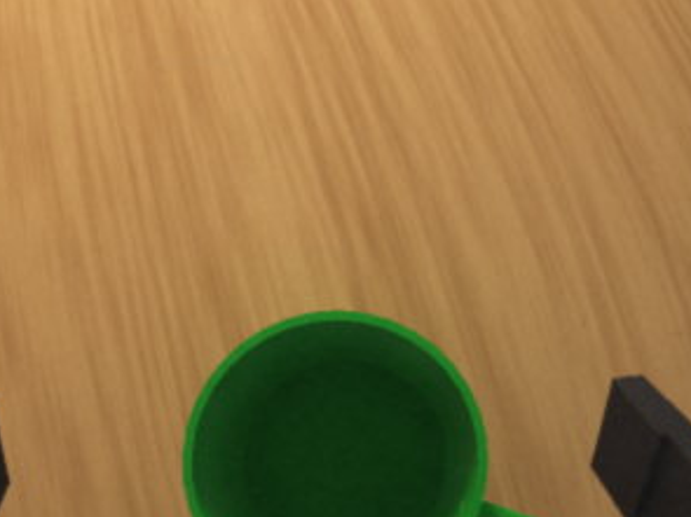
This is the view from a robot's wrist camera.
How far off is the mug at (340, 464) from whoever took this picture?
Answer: 29.3 cm.
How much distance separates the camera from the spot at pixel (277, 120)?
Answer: 34.0 cm.
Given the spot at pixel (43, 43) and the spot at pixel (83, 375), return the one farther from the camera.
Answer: The spot at pixel (43, 43).
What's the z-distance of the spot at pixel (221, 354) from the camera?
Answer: 31.1 cm.
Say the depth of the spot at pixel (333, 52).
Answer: 34.9 cm.
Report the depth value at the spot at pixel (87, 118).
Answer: 34.5 cm.
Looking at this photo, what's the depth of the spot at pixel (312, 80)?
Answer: 34.5 cm.
